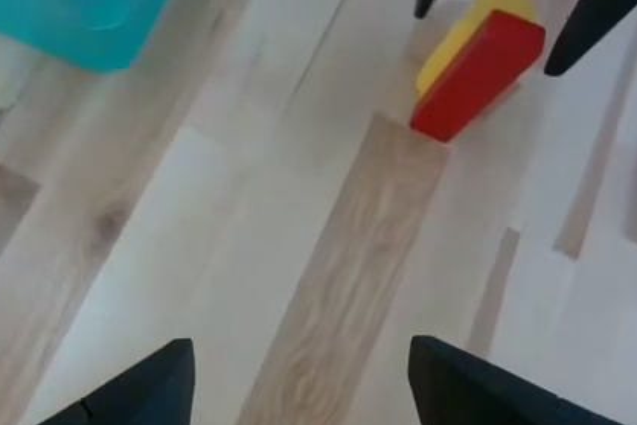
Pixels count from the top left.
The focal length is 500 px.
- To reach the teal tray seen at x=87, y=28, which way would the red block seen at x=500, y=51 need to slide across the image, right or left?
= left
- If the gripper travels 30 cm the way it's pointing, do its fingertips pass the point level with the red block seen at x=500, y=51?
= yes
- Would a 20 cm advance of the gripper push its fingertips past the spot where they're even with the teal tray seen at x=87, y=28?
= yes
